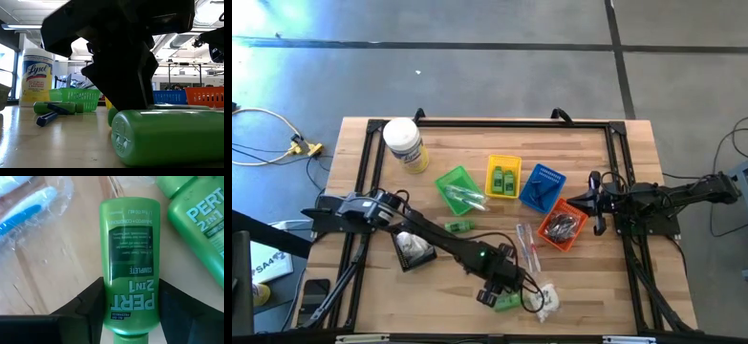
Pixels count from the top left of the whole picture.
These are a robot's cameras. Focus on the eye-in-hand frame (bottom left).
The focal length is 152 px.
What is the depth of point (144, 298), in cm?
8.4
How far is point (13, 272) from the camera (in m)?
0.11
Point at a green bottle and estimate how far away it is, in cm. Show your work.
Position in the image: (130, 260)
Edge pixels: (102, 270), (159, 270)
Apparent span = 159 − 102 = 57 px
Real span ≈ 3.3 cm
Distance from the camera = focal length × real span ÷ apparent span = 152 × 3.3 ÷ 57 = 8.8 cm
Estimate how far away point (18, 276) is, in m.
0.11
